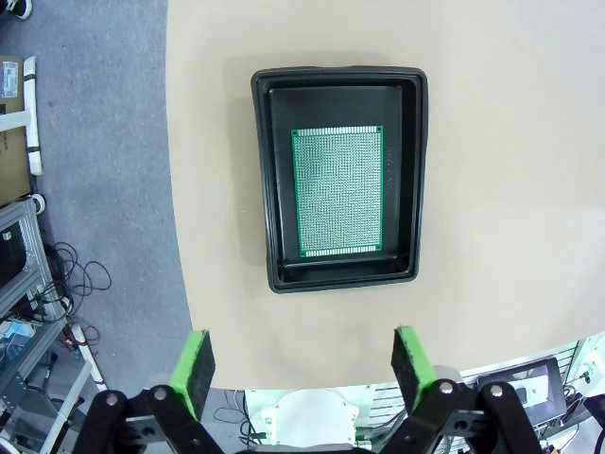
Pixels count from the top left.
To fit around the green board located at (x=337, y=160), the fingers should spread 0.078 meters.
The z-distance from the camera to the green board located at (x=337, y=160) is 0.290 meters.
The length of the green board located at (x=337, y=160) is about 0.118 meters.
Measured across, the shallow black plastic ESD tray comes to 0.133 meters.
